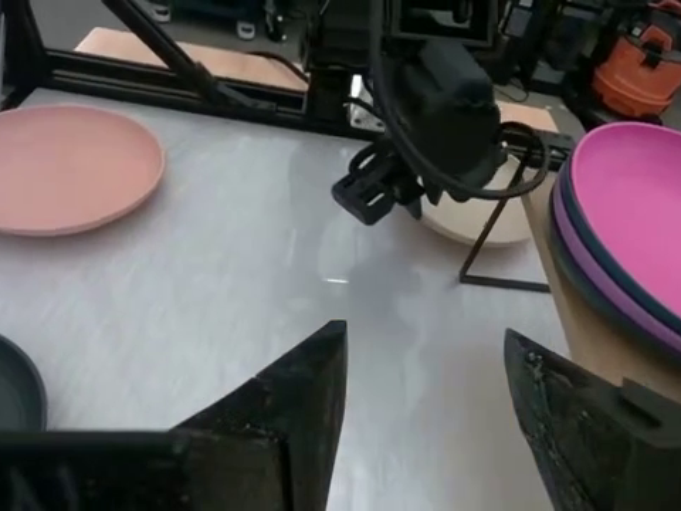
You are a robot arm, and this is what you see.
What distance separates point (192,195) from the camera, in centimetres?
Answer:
50.8
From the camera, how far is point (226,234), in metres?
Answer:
0.478
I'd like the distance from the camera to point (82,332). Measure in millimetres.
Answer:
386
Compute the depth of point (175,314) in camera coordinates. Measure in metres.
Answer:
0.409
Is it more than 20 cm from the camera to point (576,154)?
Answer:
Yes
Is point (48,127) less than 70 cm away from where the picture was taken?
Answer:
Yes
